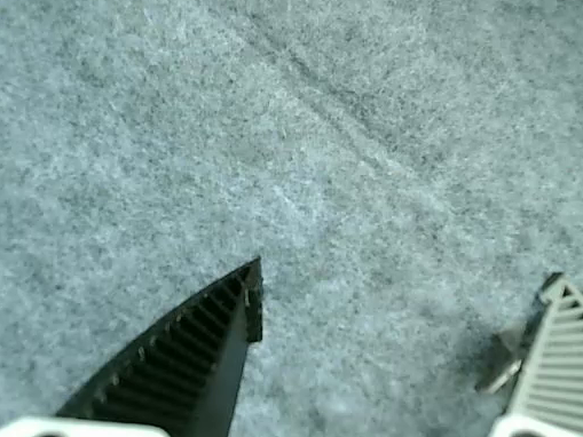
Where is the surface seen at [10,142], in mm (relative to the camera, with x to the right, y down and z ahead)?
(-64, -17, 118)

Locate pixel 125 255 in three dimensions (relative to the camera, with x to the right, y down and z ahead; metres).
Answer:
(-0.037, 0.008, 0.115)

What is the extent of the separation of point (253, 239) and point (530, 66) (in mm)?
85

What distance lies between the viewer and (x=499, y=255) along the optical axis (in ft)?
0.411

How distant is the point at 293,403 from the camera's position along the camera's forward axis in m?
0.114

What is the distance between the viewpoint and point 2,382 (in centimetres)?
10.9

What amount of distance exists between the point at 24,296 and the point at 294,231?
2.39 inches

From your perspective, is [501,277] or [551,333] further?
[501,277]

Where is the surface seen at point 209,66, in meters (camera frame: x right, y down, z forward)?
(-0.020, -0.038, 0.127)

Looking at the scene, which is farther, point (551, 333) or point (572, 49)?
point (572, 49)

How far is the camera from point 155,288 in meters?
0.114

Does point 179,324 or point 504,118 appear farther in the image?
point 504,118

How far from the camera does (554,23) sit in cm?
13.9

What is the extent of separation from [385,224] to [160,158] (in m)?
0.055

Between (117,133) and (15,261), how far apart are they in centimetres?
3.6

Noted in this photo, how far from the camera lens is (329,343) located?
11.7 centimetres

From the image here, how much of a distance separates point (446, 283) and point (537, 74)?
60 millimetres

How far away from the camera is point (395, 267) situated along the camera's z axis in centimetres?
12.1

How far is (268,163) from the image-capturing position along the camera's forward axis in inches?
4.85

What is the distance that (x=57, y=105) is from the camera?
121 millimetres

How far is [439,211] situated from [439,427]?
1.93 inches
